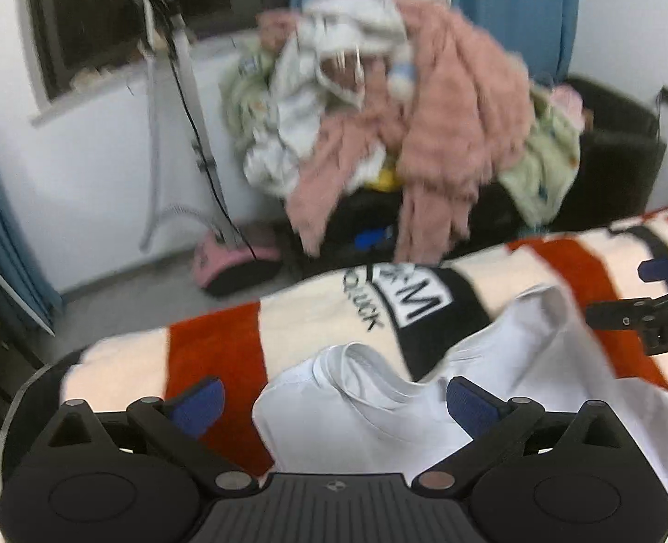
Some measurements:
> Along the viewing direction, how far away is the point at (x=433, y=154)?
0.622 m
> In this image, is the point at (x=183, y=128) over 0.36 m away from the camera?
Yes
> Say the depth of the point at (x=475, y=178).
0.623 m
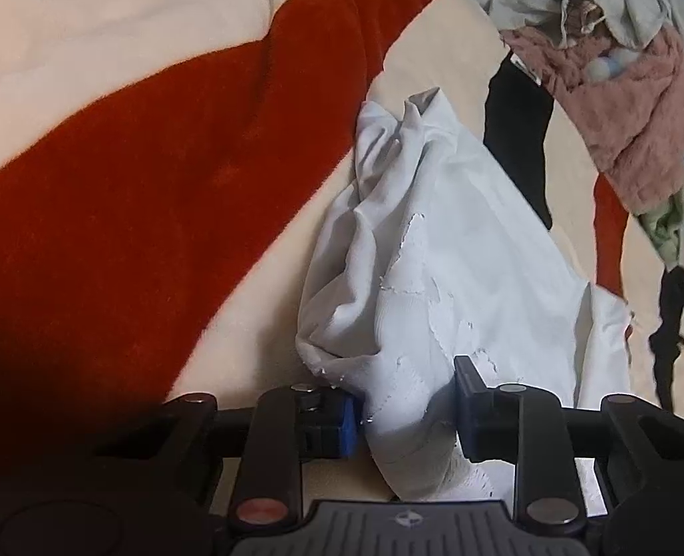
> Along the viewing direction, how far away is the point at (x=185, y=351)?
0.140 m
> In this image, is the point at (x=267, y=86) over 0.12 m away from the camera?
Yes
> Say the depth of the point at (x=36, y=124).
0.127 m
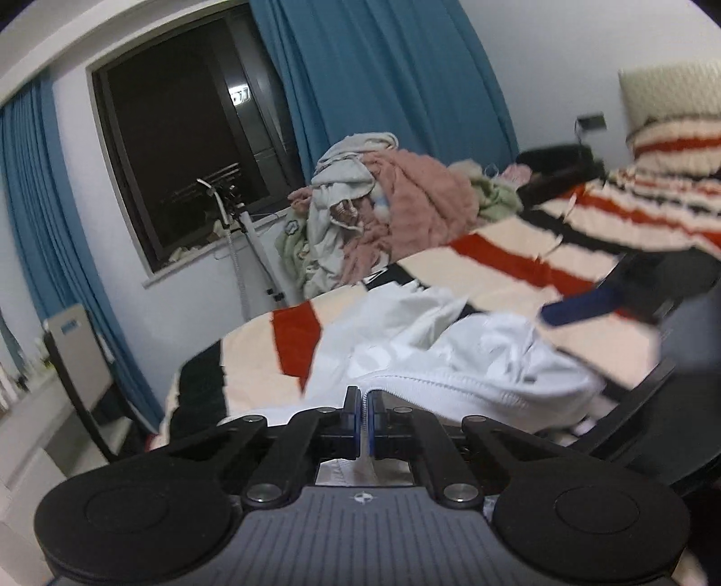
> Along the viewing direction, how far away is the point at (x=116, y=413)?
1.292 m
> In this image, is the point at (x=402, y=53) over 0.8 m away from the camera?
Yes
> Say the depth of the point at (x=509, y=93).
1.696 m
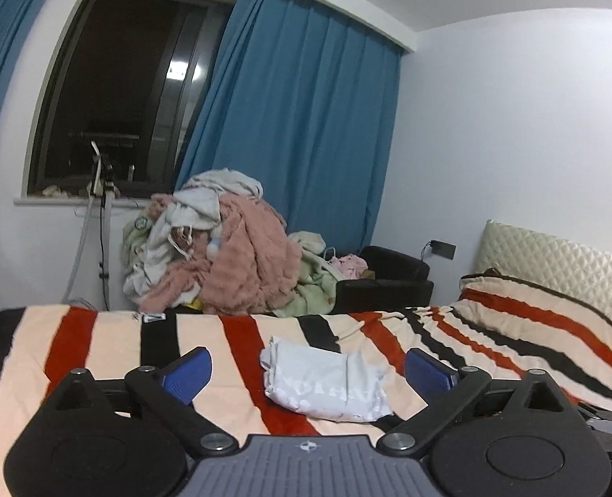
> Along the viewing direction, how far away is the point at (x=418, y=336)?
0.914 m
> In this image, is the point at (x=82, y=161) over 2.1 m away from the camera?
No
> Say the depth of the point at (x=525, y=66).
1.284 m
